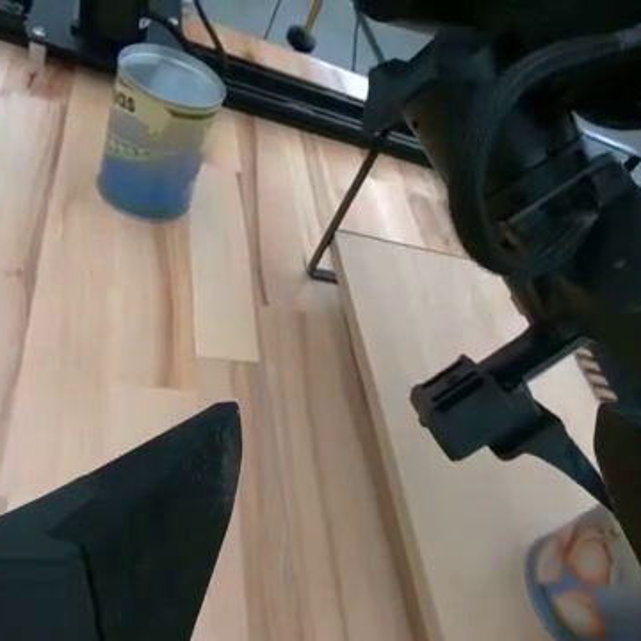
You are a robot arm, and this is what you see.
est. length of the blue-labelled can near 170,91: 116 millimeters
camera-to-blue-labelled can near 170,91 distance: 365 millimeters
